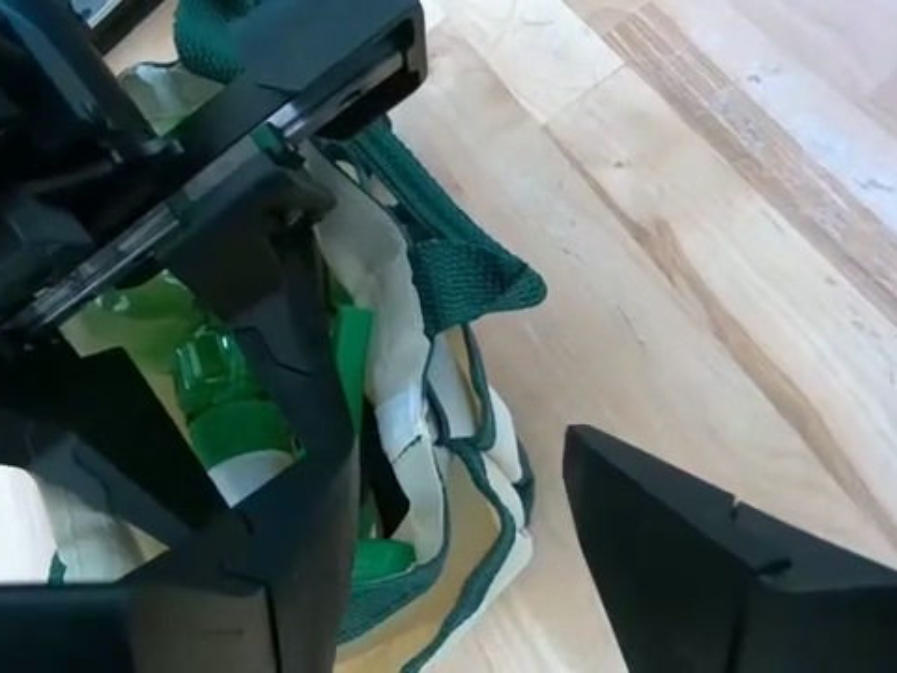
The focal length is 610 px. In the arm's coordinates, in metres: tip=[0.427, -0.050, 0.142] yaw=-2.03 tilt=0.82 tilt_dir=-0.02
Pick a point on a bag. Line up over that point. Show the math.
Bag: at (423, 270)
Spot straight below the gripper: (588, 517)
Offset right in the picture ≈ -0.015 m
Offset up in the picture ≈ 0.051 m
Picture right, in the arm's axes = (cos(yaw), sin(yaw)) = (cos(-2.03), sin(-2.03)) = (-0.443, -0.896)
Picture up, in the arm's axes = (-sin(yaw), cos(yaw)) = (0.896, -0.443)
Move = offset right * picture right + offset up * picture up = -0.015 * (-0.443, -0.896) + 0.051 * (0.896, -0.443) = (0.052, -0.009) m
Target = tip + move = (0.427, -0.050) + (0.052, -0.009) = (0.479, -0.059) m
Distance to move = sqrt(0.052^2 + (-0.009)^2) = 0.053 m
Lined up before moving (within 0.02 m)? 0.053 >= 0.02, so no
